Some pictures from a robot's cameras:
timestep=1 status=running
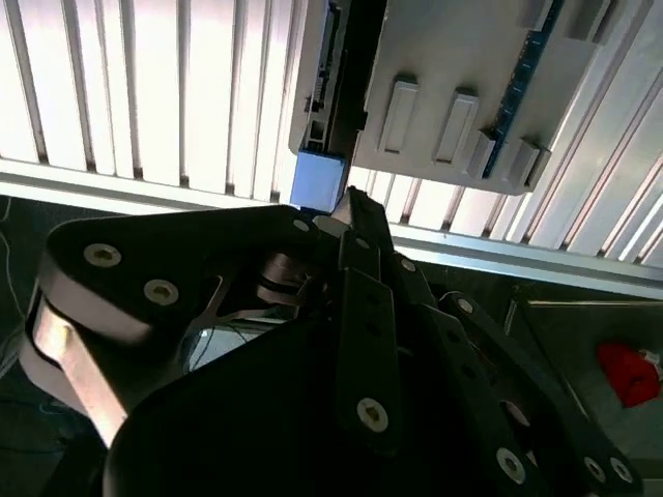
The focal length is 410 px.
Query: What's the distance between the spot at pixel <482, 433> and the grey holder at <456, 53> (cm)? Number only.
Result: 28.5
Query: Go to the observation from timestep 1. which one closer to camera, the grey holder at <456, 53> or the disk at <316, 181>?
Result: disk
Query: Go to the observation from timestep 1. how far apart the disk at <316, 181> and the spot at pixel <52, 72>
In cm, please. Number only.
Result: 26.0
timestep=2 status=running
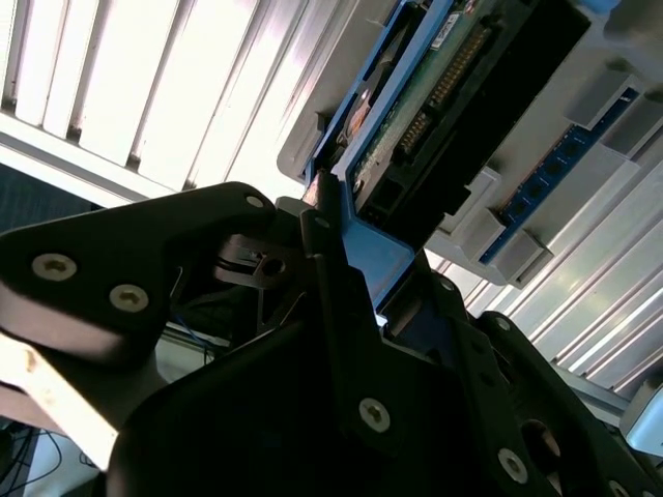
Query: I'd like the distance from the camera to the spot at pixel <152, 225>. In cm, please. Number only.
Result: 8.4
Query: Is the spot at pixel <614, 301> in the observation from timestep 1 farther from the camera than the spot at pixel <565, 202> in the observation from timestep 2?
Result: yes
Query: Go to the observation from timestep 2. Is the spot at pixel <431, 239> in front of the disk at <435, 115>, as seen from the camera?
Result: no
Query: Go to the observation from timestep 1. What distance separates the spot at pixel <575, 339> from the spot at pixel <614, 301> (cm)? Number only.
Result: 17.6
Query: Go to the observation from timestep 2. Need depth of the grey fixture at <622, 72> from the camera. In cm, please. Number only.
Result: 23.3
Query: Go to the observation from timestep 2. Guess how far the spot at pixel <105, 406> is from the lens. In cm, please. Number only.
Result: 6.0
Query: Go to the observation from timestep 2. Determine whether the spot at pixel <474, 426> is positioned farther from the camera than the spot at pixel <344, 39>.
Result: no
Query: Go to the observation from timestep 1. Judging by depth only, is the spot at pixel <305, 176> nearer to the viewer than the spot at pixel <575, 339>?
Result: yes
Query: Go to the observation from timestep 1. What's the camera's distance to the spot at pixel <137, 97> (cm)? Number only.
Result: 31.8
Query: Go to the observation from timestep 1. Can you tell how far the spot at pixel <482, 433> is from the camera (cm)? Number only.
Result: 7.0
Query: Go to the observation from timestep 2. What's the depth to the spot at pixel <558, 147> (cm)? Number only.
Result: 26.3
